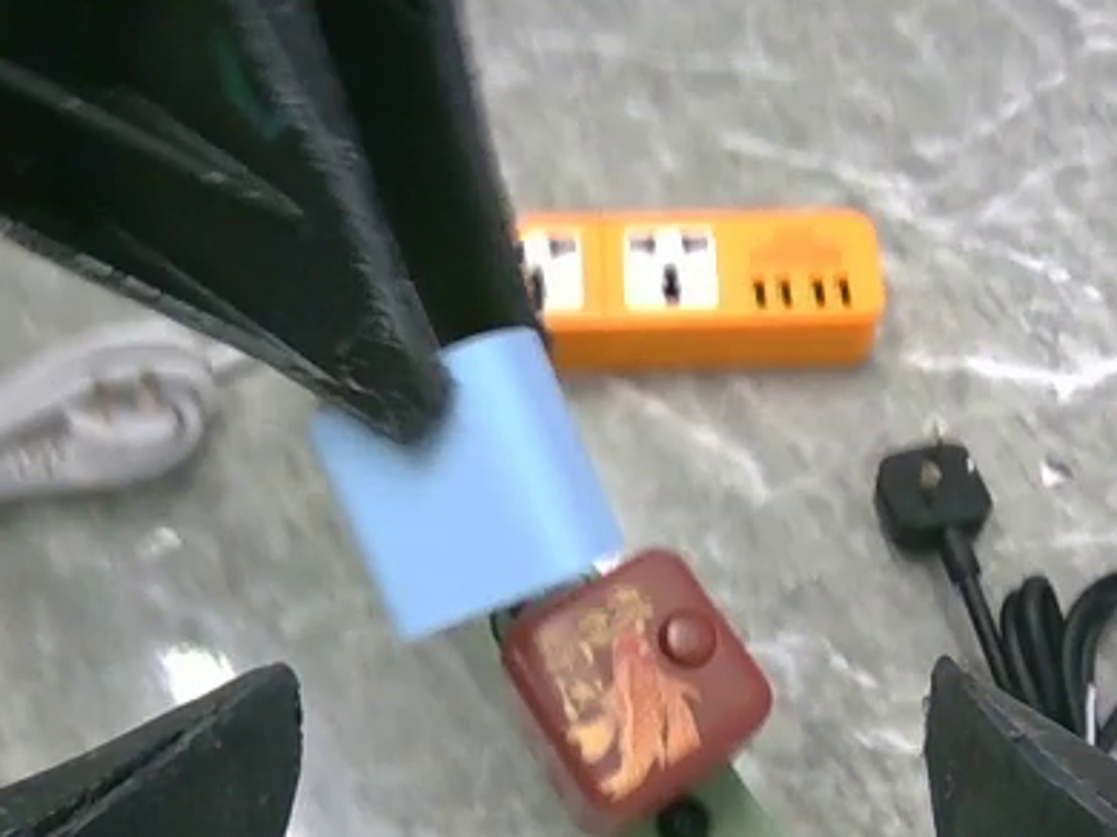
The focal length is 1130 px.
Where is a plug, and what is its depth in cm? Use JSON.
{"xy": [932, 503], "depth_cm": 39.3}
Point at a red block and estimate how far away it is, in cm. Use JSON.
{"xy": [640, 689], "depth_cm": 29.0}
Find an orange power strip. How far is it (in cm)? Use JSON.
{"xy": [711, 288], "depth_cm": 41.6}
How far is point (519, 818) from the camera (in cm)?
37.1
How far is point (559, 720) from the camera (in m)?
0.286
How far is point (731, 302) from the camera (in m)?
0.414
